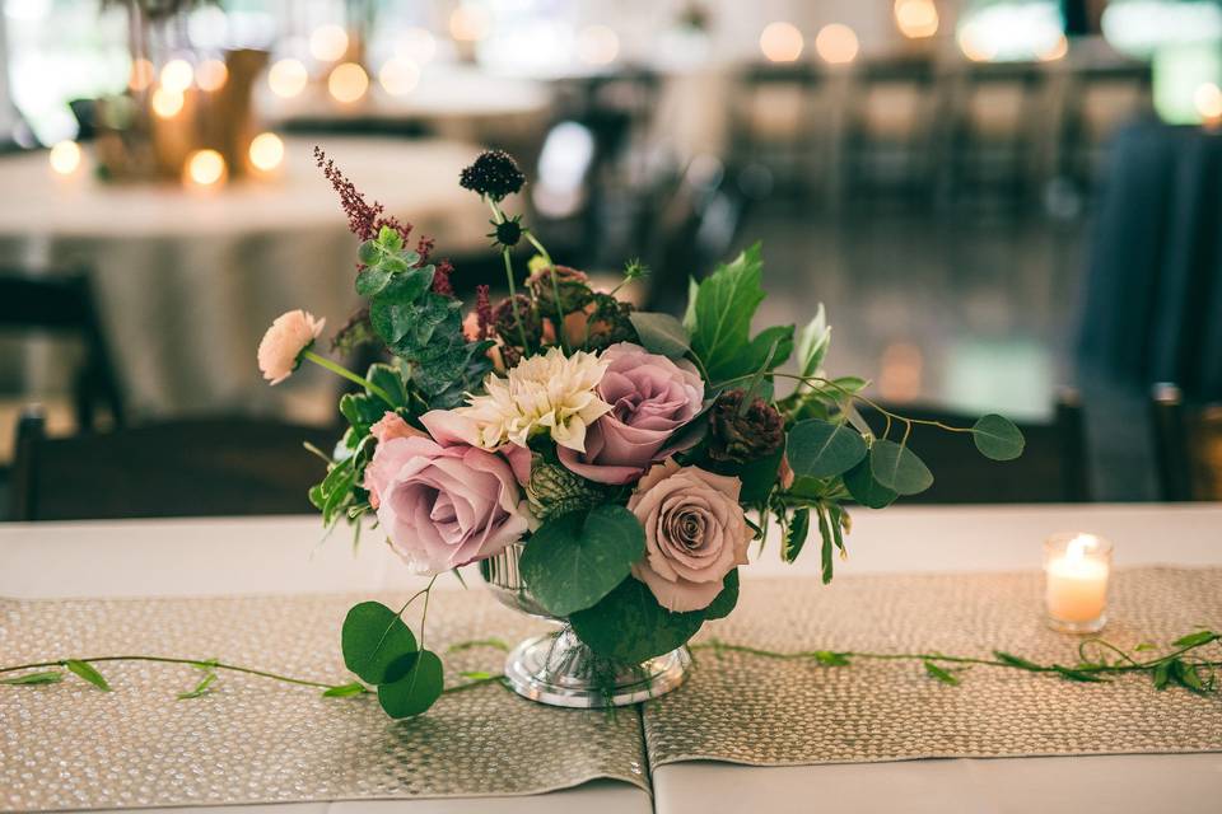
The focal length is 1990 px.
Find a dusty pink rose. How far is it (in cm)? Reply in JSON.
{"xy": [444, 501], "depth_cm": 113.0}
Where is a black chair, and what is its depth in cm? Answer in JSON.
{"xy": [167, 469], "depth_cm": 178.4}
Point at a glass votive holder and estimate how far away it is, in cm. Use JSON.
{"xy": [1076, 581], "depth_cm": 134.5}
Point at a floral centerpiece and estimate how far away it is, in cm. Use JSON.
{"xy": [583, 450], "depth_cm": 111.5}
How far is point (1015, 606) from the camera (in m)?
1.406
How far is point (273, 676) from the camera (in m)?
1.269
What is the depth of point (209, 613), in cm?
138.4
